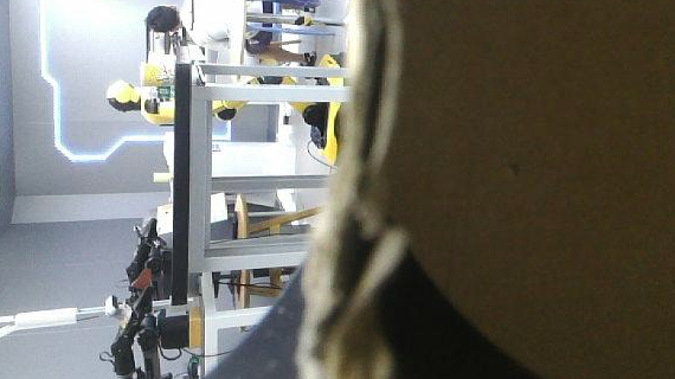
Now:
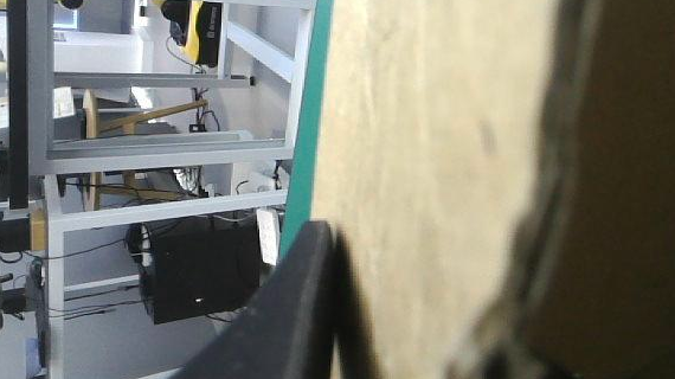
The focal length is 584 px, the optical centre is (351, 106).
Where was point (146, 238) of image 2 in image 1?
hidden
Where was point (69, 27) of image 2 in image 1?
[223, 138]
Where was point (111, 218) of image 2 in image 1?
[260, 316]
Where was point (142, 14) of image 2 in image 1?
[286, 123]
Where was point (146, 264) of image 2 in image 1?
hidden
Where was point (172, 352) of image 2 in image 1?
out of view
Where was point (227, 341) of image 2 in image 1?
on the gripper
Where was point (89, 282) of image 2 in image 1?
out of view
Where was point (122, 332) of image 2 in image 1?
out of view
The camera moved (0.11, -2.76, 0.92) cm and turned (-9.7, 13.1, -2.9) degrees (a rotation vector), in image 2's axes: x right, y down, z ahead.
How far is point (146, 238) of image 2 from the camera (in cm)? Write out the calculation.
In image 1: hidden, so can't triangulate
Depth by eye: about 267.2 cm
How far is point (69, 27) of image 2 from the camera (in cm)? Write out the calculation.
In image 1: (223, 138)
Lens distortion: small
Corrected for the turn = (223, 138) rotated by (9.7, -13.1, 2.9) degrees = (72, 26)
Disparity in x = 72 - 69 = 3 px, too small to triangulate
Depth by eye: about 576.3 cm
